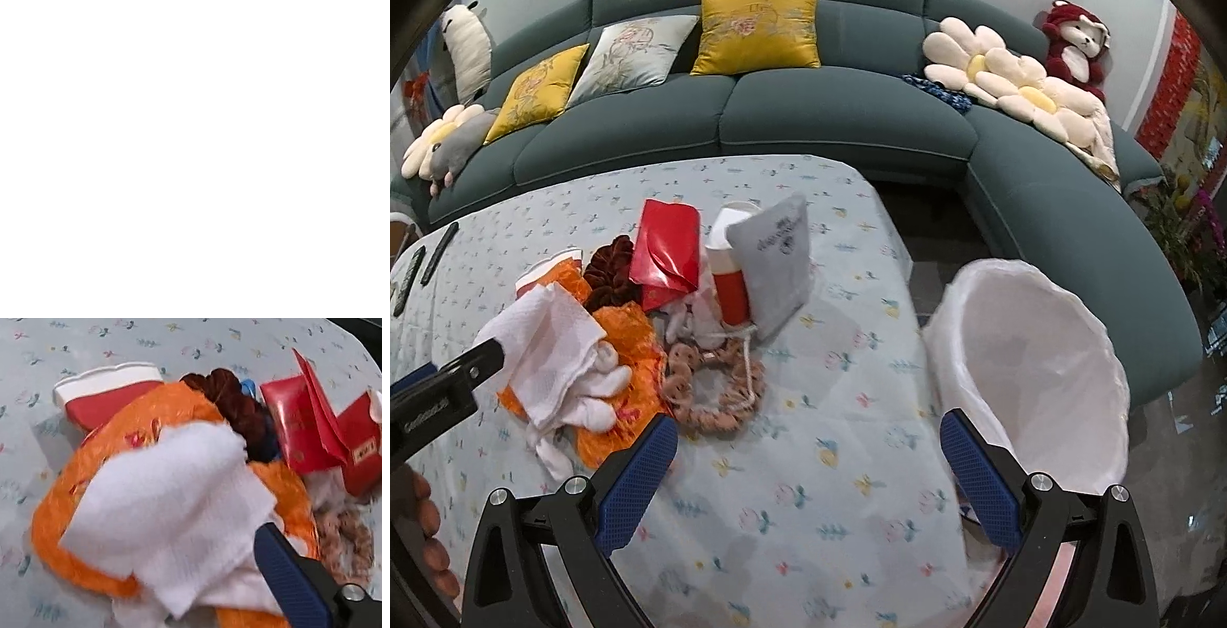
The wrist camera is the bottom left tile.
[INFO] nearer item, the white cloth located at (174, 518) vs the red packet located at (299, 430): the white cloth
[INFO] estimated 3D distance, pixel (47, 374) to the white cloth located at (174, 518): 7.1 inches
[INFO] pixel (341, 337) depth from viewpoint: 15.7 inches
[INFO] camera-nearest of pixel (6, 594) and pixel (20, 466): pixel (6, 594)
